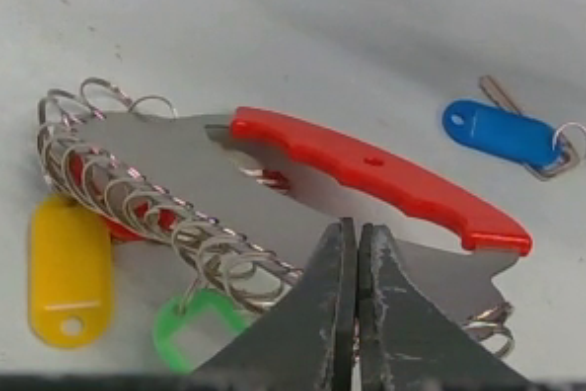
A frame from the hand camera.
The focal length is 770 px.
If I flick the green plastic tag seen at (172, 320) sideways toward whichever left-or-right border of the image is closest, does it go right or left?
Left.
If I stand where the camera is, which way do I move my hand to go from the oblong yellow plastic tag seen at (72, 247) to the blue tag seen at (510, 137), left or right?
Right.
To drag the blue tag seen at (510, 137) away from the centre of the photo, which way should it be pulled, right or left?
Right.
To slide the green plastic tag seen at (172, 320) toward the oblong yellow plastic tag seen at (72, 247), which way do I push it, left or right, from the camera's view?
Left.
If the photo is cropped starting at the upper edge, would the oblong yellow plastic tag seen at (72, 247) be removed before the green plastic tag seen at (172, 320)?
Yes.
